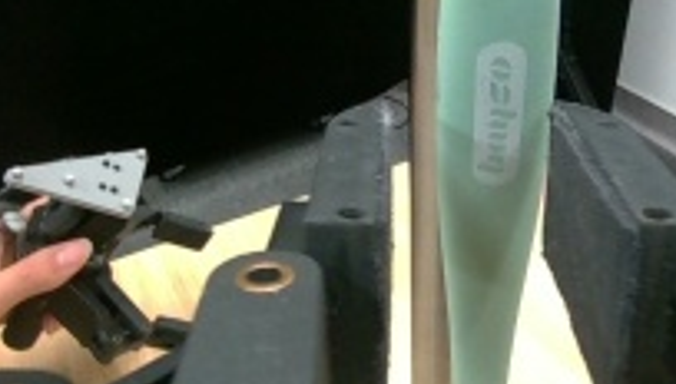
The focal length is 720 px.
The camera is separated from the spot at pixel (548, 359) by 0.52 m.
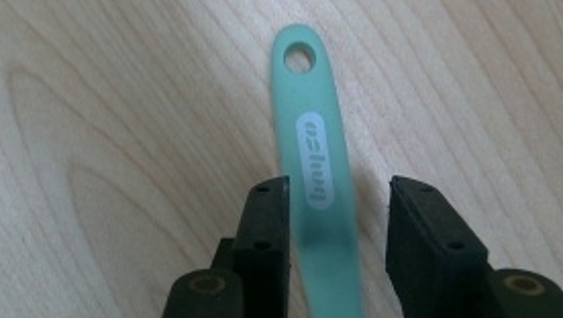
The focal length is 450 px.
The camera is separated from the spot at pixel (343, 221) by 0.11 m.
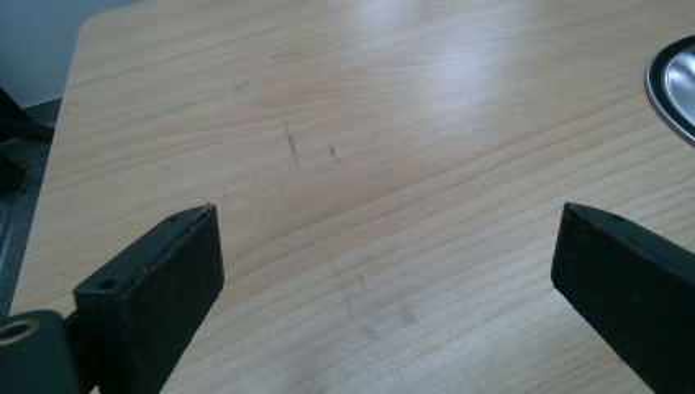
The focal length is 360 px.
The camera is separated from the spot at pixel (608, 263) by 0.07 m.
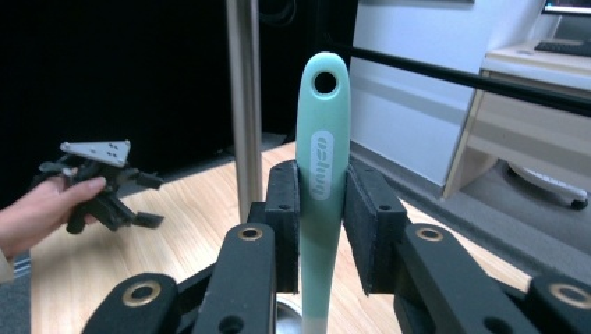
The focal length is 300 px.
The camera is separated from the spot at pixel (392, 183) by 1.71 m.
